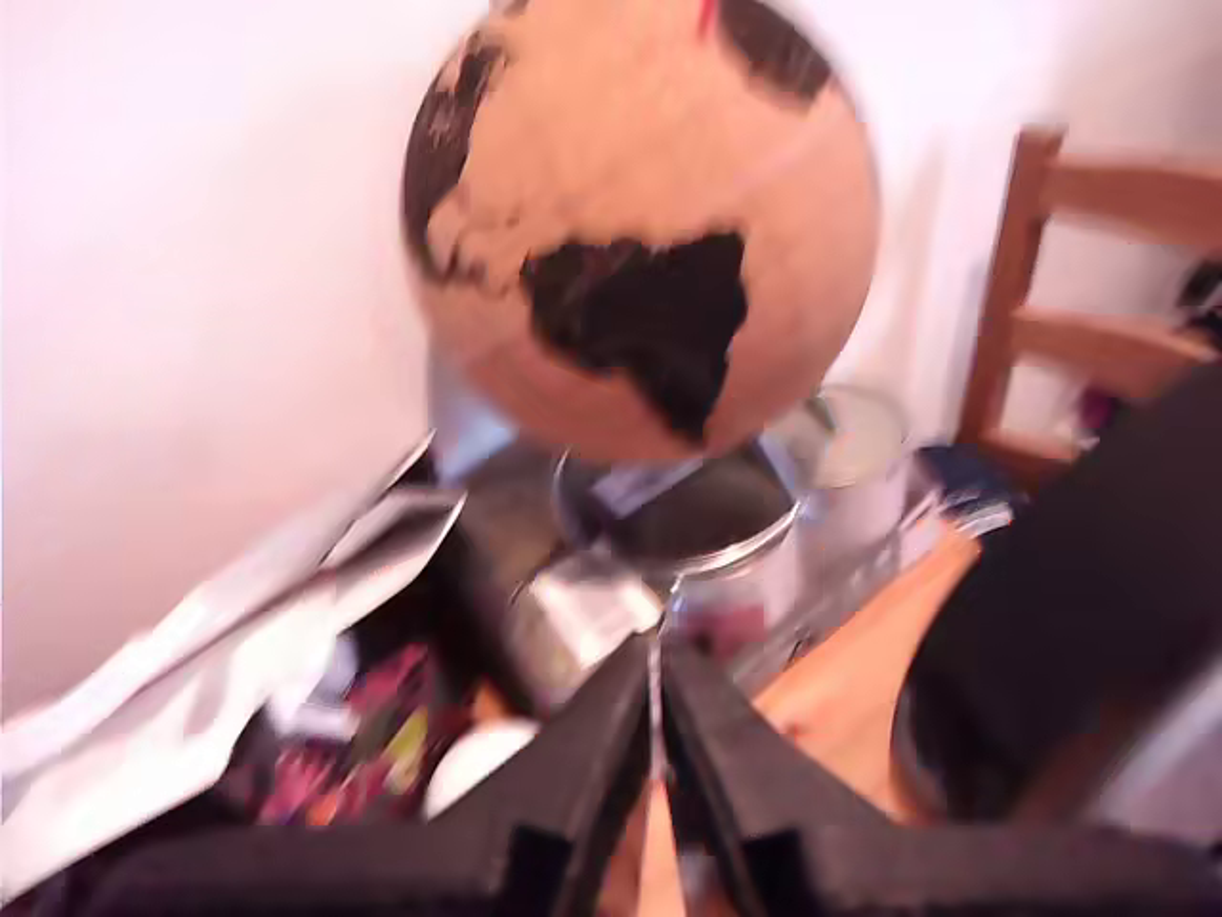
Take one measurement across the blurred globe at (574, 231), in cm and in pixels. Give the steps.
Actual size ≈ 21.1 cm
Endpoints: (403, 231), (877, 231)
Apparent size = 877 - 403 = 474 px
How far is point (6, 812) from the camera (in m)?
0.342
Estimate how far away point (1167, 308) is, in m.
1.186
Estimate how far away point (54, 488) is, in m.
0.505
